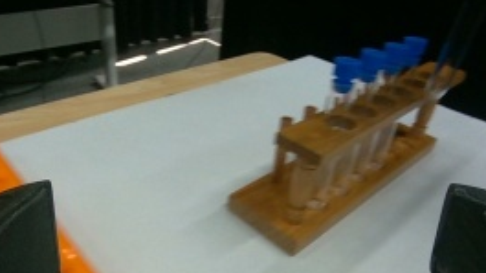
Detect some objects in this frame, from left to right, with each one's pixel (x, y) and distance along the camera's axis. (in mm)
wooden test tube rack: [329, 162], 243 mm
test tube with blue cap: [347, 70], 248 mm
test tube with blue cap: [373, 61], 264 mm

